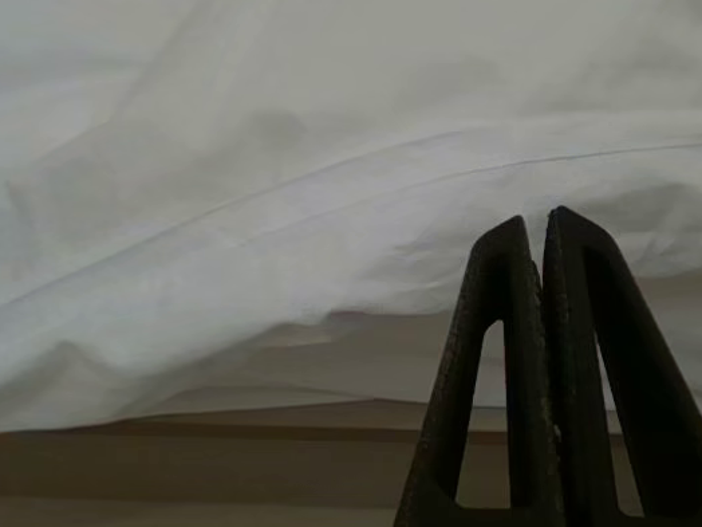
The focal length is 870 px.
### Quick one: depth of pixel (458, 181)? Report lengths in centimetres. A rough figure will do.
27

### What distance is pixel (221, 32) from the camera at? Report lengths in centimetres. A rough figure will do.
31

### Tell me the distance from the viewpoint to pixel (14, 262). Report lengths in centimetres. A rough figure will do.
36

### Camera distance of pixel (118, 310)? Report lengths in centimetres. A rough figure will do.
32

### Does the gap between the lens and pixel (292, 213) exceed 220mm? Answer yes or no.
Yes.

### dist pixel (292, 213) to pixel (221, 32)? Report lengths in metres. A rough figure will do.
0.07

